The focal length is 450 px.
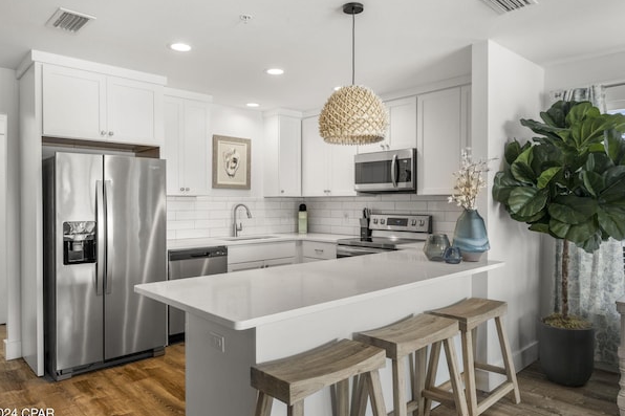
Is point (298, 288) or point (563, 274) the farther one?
point (563, 274)

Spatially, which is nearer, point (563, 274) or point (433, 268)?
point (433, 268)

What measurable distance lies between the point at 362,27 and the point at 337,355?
2.04 meters

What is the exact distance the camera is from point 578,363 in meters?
3.17

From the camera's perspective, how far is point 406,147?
4424 millimetres

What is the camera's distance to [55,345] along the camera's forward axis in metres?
3.34

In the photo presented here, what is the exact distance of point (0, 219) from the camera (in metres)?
4.97

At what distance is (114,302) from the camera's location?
361 centimetres

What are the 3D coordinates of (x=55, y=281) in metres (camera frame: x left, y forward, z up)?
(1.91, 3.35, -0.54)

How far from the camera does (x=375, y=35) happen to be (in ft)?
9.82

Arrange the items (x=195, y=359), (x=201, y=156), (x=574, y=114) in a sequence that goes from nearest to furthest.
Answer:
(x=195, y=359), (x=574, y=114), (x=201, y=156)

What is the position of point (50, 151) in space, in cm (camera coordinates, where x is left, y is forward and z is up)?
(225, 388, 49)

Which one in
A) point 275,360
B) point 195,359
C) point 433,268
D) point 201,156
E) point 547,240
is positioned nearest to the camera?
point 275,360

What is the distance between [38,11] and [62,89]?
892 millimetres

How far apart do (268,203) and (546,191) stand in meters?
3.39

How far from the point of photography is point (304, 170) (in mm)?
5507

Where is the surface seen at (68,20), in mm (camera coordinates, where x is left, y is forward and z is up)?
(1486, 2756, 1144)

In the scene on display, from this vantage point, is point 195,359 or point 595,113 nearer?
point 195,359

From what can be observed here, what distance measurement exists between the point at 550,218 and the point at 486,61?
1.18 metres

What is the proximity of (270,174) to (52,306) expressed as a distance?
275 centimetres

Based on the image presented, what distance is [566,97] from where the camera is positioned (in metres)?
3.58

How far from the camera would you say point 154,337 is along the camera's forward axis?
384cm

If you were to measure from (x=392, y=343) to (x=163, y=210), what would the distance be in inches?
99.7
